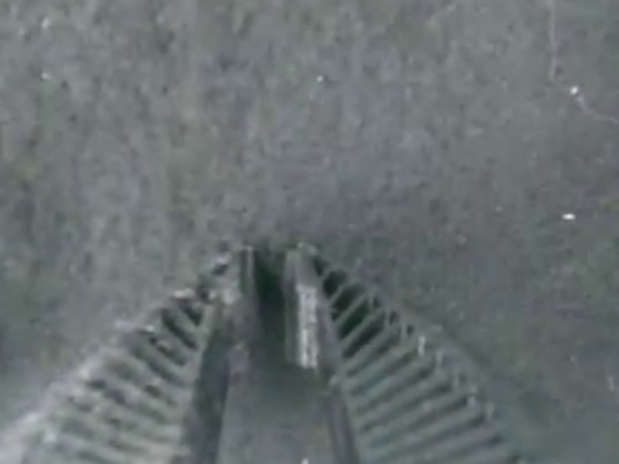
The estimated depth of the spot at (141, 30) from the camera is 13.1 centimeters.
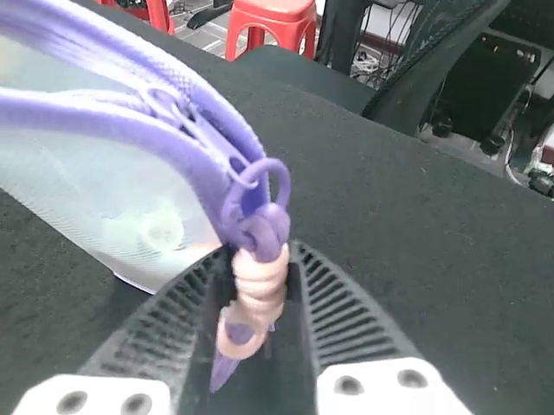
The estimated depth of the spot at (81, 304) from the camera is 25.1 centimeters.
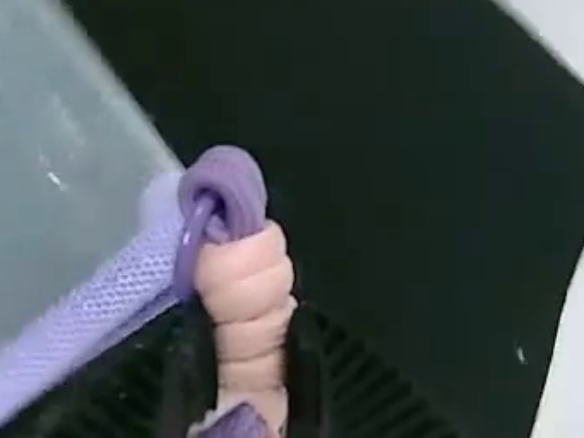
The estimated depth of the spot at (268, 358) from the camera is 13.9 centimeters.
